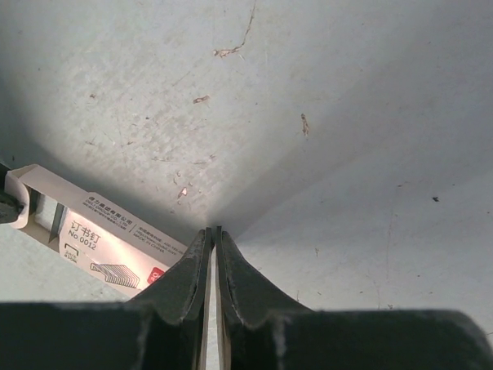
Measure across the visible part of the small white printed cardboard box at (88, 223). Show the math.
Real span ≈ 3.1 cm
Endpoints: (66, 260), (104, 198)
Apparent span = √((104 - 66)² + (260 - 198)²) = 73 px
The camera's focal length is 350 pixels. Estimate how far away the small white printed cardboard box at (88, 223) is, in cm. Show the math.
Depth = focal length × real span / apparent span = 350 × 3.1 / 73 = 14.9 cm
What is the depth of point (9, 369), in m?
0.030
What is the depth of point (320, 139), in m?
0.122
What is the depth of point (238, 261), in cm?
10.3
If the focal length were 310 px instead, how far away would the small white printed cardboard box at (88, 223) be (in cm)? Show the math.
Depth = focal length × real span / apparent span = 310 × 3.1 / 73 = 13.2 cm
